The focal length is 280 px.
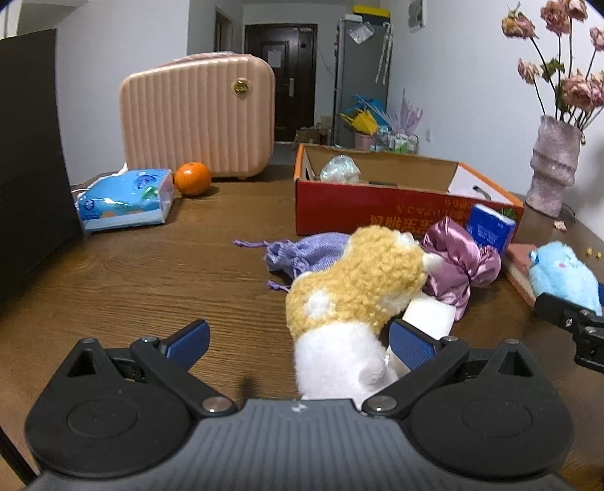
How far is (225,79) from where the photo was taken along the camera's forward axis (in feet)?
1.33

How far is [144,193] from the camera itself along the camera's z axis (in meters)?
0.33

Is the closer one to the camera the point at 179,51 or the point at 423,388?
the point at 423,388

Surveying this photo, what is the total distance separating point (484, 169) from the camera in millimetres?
1085

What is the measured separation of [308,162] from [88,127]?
323.2cm

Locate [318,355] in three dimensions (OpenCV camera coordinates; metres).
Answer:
(0.010, 0.055, 0.144)

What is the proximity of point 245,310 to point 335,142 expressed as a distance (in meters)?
3.10

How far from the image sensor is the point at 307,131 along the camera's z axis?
3.97 m

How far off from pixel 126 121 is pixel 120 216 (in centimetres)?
24.4

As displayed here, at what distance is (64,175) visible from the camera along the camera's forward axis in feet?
0.96

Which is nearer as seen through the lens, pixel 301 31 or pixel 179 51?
pixel 179 51

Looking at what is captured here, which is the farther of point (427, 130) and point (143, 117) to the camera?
point (427, 130)

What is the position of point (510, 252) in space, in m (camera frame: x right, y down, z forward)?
(0.252, -0.001, 0.271)

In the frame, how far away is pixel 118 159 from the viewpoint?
8.241 ft

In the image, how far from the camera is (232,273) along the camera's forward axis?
0.28m

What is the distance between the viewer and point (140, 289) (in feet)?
0.81

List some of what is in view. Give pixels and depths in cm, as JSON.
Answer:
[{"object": "yellow-and-white plush", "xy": [351, 302], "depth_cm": 16.0}, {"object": "white foam roll", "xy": [429, 321], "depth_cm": 15.2}, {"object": "purple pouch", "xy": [306, 255], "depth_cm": 25.7}, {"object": "desk", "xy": [150, 272], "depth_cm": 27.2}]

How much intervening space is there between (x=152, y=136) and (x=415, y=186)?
1.730ft
